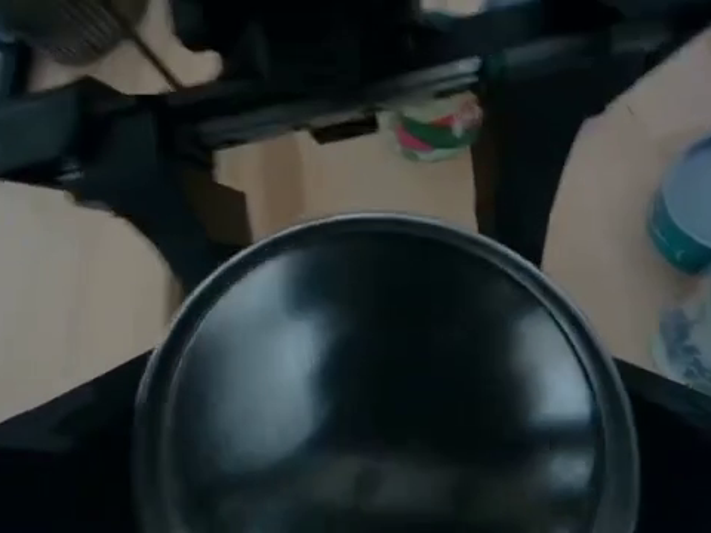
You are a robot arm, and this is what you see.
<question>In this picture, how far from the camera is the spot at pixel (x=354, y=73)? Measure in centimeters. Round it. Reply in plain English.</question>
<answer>Seen from the camera, the spot at pixel (x=354, y=73) lies at a depth of 12 centimeters.</answer>
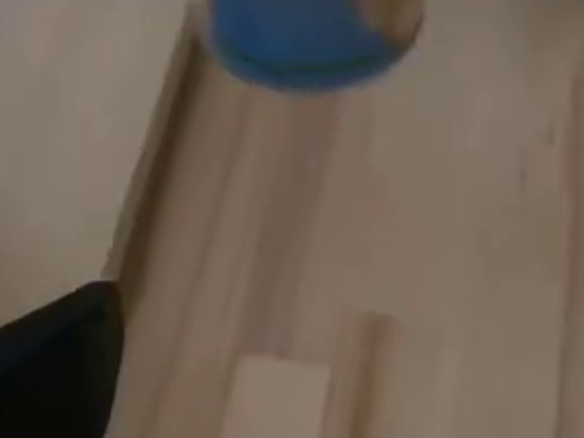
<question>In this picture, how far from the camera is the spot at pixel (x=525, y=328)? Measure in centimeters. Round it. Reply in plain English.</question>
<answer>Seen from the camera, the spot at pixel (x=525, y=328) lies at a depth of 29 centimeters.</answer>
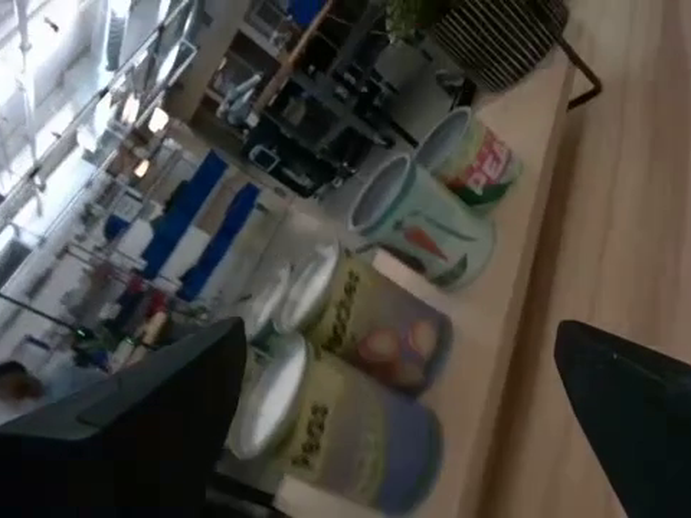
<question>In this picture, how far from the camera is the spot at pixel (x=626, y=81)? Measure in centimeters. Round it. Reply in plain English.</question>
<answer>Seen from the camera, the spot at pixel (x=626, y=81) lies at a depth of 37 centimeters.</answer>
